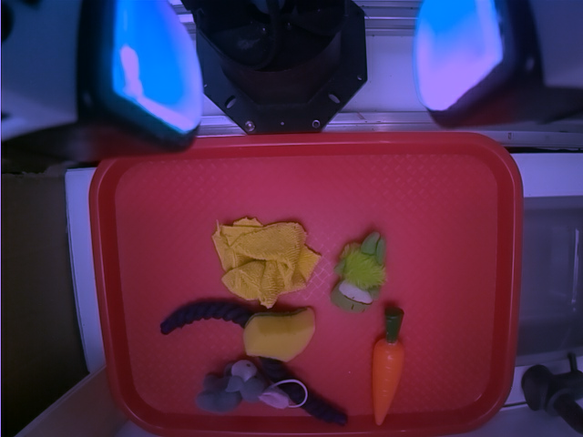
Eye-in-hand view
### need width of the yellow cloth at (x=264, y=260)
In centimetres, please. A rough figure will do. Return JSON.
{"value_cm": 8}

